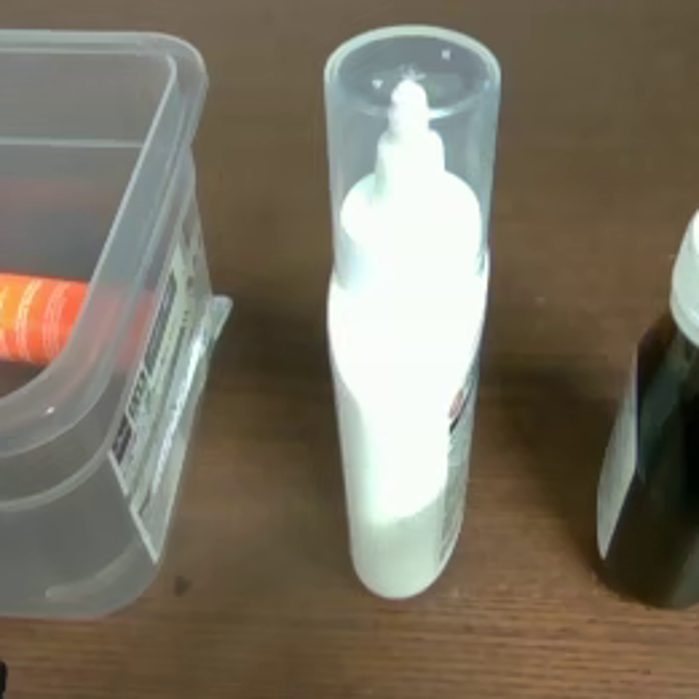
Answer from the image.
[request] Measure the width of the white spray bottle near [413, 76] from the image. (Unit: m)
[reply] 0.029 m.
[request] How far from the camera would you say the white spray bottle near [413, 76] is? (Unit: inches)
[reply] 5.9 in.
